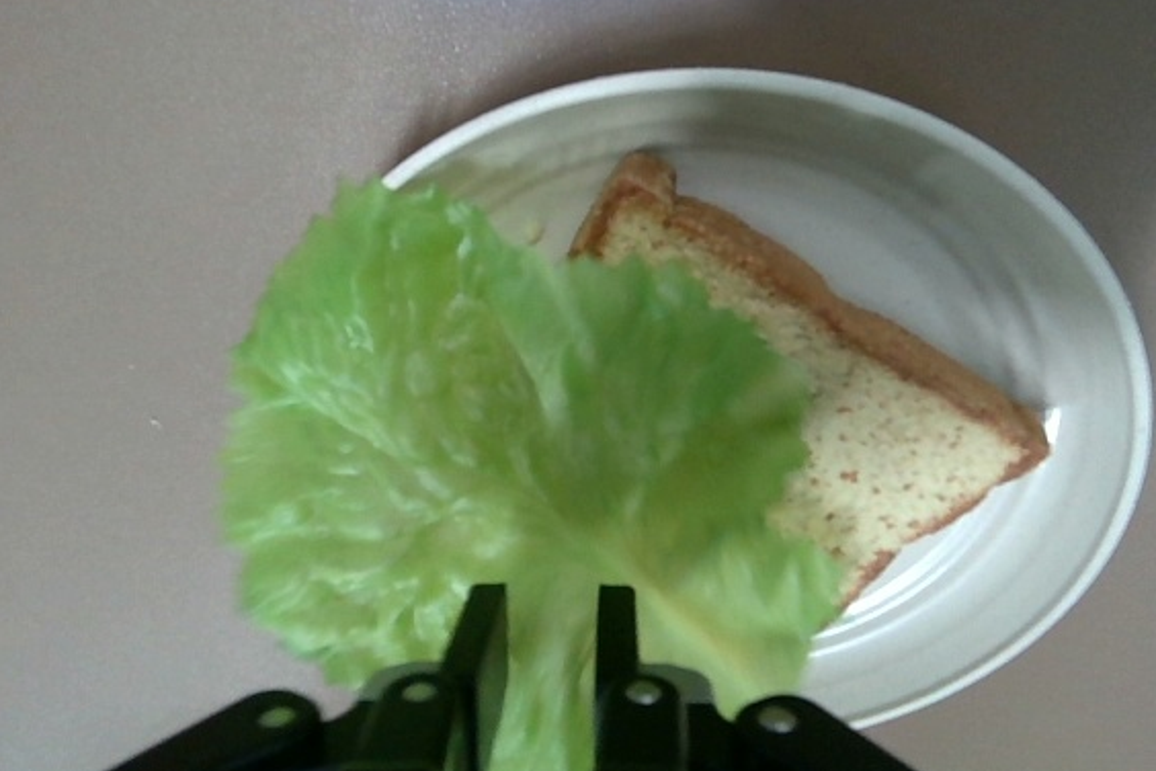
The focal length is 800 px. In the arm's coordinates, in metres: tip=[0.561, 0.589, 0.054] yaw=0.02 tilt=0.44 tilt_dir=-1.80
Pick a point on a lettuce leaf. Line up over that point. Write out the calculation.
Lettuce leaf: at (468, 413)
Where the gripper would land: (555, 634)
Error right in the image ~ -0.015 m
Error up in the image ~ 0.051 m
Image right, in the arm's axes = (cos(yaw), sin(yaw)) = (cos(0.02), sin(0.02)) = (1.000, 0.020)
Image up, in the arm's axes = (-sin(yaw), cos(yaw)) = (-0.020, 1.000)
Move = error right * image right + error up * image up = -0.015 * (1.000, 0.020) + 0.051 * (-0.020, 1.000) = (-0.016, 0.051) m
Goal = tip + move = (0.561, 0.589) + (-0.016, 0.051) = (0.545, 0.640) m
Length of the move = sqrt((-0.016)**2 + 0.051**2) = 0.053 m
Lined up already (within 0.02 m)? 0.053 >= 0.02, so no
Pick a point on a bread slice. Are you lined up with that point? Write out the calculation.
Bread slice: at (915, 435)
Where the gripper would land: (555, 634)
Error right in the image ~ 0.078 m
Error up in the image ~ 0.024 m
Image right, in the arm's axes = (cos(yaw), sin(yaw)) = (cos(0.02), sin(0.02)) = (1.000, 0.020)
Image up, in the arm's axes = (-sin(yaw), cos(yaw)) = (-0.020, 1.000)
Move = error right * image right + error up * image up = 0.078 * (1.000, 0.020) + 0.024 * (-0.020, 1.000) = (0.078, 0.026) m
Goal = tip + move = (0.561, 0.589) + (0.078, 0.026) = (0.639, 0.615) m
Length of the move = sqrt(0.078**2 + 0.026**2) = 0.082 m
Lined up (within 0.02 m)? 0.082 >= 0.02, so no
